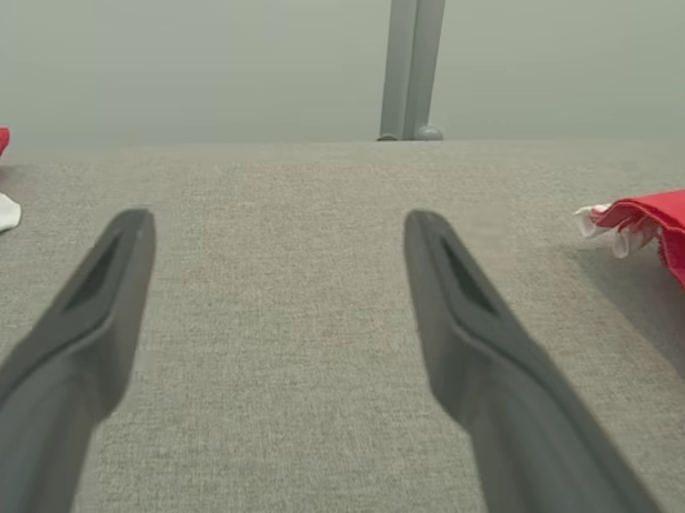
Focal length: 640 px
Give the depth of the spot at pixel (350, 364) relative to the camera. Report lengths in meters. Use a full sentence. The spot at pixel (350, 364) sits 0.285 meters from the camera.
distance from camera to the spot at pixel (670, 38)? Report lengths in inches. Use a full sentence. The spot at pixel (670, 38) sits 32.8 inches from the camera.
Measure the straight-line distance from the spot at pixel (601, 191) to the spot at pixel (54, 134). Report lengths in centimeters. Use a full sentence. The spot at pixel (601, 191) and the spot at pixel (54, 134) are 63.8 centimeters apart.
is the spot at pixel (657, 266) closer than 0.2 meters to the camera no
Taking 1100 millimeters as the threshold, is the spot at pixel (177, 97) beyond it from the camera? no
